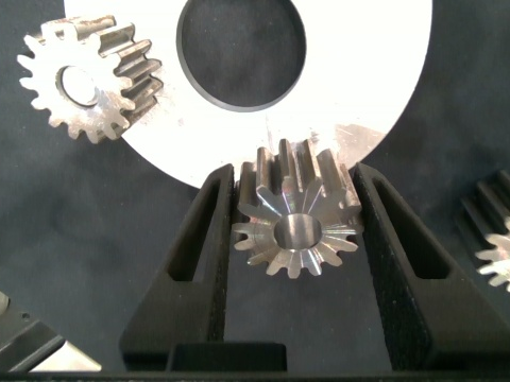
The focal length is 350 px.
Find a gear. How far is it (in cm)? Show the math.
Location: (94, 84)
Endpoints: (47, 108), (134, 31)
Apparent span = √((134 − 47)² + (108 − 31)²) = 116 px
Physical span ≈ 4.3 cm
Depth = focal length × physical span / apparent span = 350 × 4.3 / 116 = 13.0 cm
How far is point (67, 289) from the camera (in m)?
0.237
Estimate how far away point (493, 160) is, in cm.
15.4
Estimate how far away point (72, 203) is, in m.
0.196
